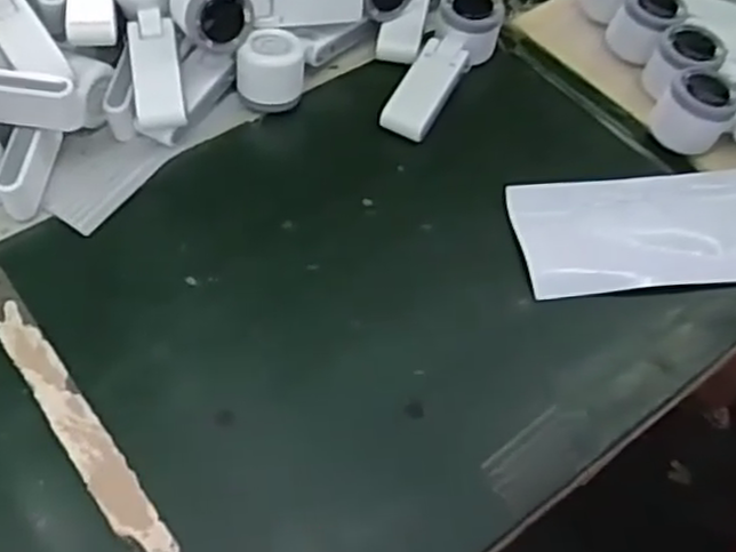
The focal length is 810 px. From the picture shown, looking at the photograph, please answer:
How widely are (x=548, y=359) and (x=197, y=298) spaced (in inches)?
10.34

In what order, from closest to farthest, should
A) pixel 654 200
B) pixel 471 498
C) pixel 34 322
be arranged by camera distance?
1. pixel 471 498
2. pixel 34 322
3. pixel 654 200

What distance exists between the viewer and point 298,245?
637 mm

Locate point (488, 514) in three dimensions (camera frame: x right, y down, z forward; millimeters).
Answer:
(77, 153, 523)

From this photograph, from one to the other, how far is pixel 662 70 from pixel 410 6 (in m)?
0.236

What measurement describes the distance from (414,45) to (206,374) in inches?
14.66

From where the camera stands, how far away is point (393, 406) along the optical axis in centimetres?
56.5

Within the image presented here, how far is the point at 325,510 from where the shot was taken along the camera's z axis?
0.523m

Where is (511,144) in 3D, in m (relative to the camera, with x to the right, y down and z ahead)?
(0.136, -0.125, 0.773)

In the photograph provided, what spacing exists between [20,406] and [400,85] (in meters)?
0.405

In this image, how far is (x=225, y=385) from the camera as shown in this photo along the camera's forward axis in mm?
562

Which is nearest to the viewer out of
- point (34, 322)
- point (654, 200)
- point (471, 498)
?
point (471, 498)

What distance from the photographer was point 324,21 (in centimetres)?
72.3

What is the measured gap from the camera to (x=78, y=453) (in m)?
0.529

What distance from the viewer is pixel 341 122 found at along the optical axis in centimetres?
72.1

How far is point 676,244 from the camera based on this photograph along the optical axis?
65.3 centimetres

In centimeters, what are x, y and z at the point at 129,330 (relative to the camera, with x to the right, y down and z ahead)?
(-17.4, 4.0, 58.6)

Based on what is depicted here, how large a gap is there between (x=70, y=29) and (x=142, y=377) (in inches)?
12.02

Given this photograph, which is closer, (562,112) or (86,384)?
(86,384)

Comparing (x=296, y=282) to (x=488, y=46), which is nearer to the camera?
(x=296, y=282)

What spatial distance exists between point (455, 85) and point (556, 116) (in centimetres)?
10.3

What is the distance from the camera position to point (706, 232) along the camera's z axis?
0.655 meters

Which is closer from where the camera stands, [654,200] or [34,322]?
[34,322]
